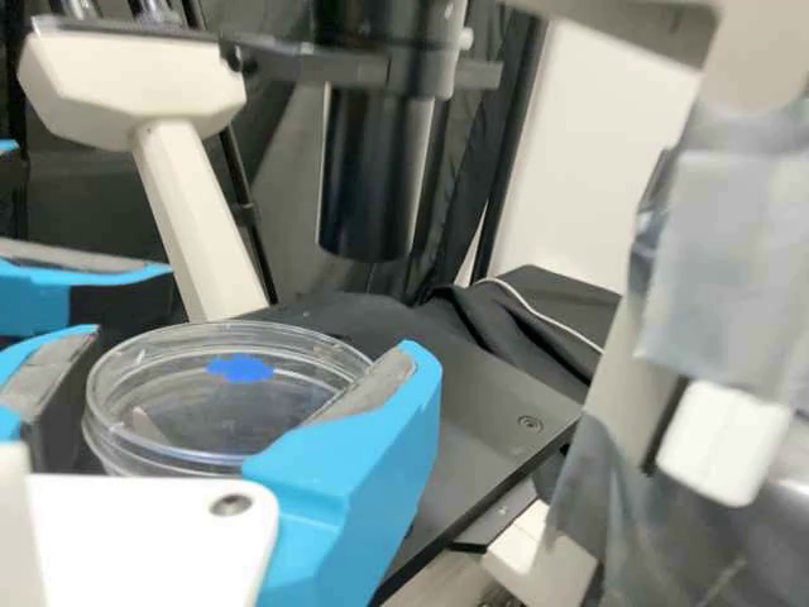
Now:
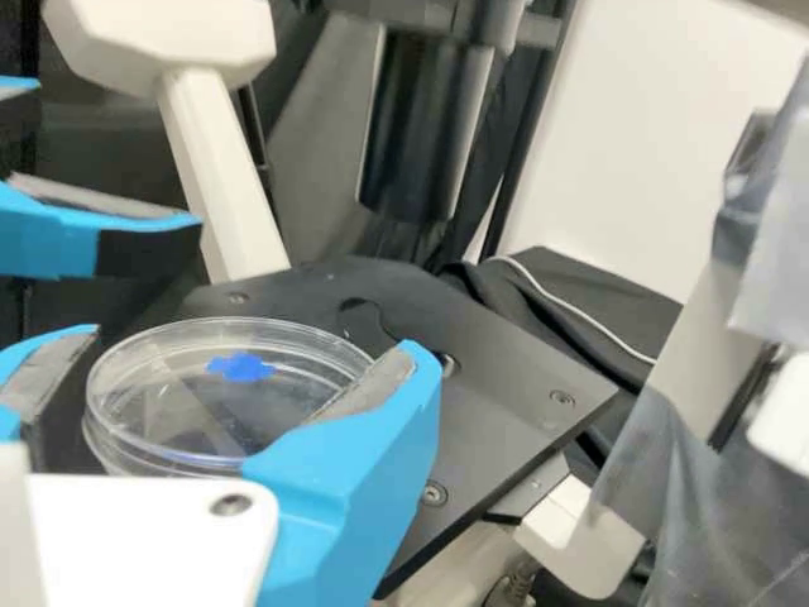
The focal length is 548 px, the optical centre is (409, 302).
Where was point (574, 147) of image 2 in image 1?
[556, 168]
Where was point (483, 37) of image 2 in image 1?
[421, 87]
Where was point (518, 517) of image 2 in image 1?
[484, 545]
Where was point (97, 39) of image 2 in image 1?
[70, 100]
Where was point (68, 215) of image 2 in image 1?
[39, 274]
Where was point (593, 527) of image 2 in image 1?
[551, 552]
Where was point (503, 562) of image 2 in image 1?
[480, 590]
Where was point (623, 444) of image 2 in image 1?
[569, 470]
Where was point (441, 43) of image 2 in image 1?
[383, 95]
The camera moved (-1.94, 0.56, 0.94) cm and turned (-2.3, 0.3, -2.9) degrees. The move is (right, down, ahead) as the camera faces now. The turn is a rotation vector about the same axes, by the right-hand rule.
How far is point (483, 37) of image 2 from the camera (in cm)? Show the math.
Same point in image 1: (421, 87)
Lens distortion: small
With the camera's turn undone = (421, 87) rotated by (2.3, -0.3, 2.9) degrees = (430, 62)
Shift in x = 430 - 483 = -53 px
Pixels from centre = 430 - 409 = 21 px
Depth = (focal length * move right - pixels from centre * move ahead) / shift = (548 * (-1.94) - 21 * 0.94) / (-53) = (-1063.12 - 19.74) / (-53) = -1082.86 / (-53) = 20.4 cm
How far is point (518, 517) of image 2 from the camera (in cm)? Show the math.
Same point in image 1: (484, 545)
Lens distortion: small
With the camera's turn undone = (484, 545) rotated by (2.3, -0.3, 2.9) degrees = (468, 522)
Shift in x = 468 - 518 = -50 px
Pixels from centre = 468 - 409 = 59 px
Depth = (focal length * move right - pixels from centre * move ahead) / shift = (548 * (-1.94) - 59 * 0.94) / (-50) = (-1063.12 - 55.46) / (-50) = -1118.58 / (-50) = 22.4 cm
